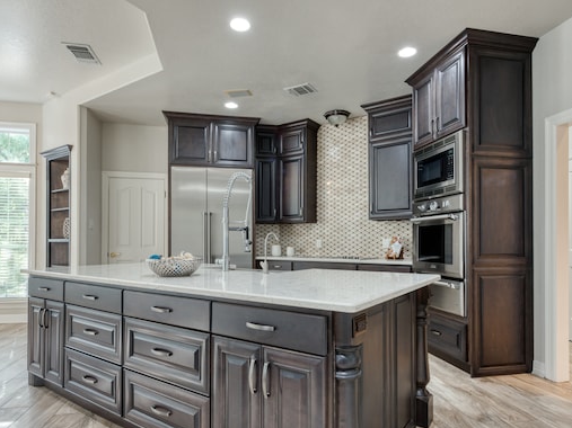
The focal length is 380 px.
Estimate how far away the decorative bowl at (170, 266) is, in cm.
215.8
